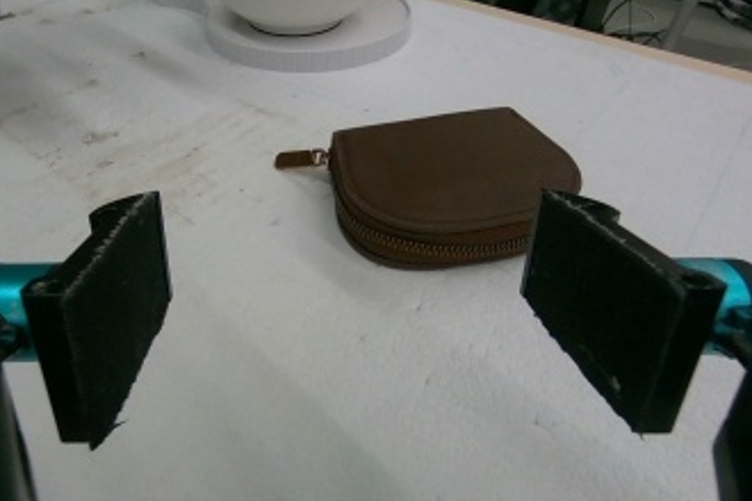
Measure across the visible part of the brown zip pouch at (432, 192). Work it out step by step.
Physical size ≈ 10.6 cm
Edge pixels: (335, 206), (576, 172)
Size in pixels = sqrt((576 - 335)^2 + (206 - 172)^2) = 243 px
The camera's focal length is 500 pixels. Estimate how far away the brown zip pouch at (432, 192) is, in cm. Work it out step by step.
Depth = focal length * physical size / size in pixels = 500 * 10.6 / 243 = 21.8 cm
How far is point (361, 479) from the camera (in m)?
0.152
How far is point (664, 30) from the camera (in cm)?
188.9
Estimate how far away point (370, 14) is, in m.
0.390
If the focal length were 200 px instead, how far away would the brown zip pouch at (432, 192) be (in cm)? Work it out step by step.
Depth = focal length * physical size / size in pixels = 200 * 10.6 / 243 = 8.7 cm
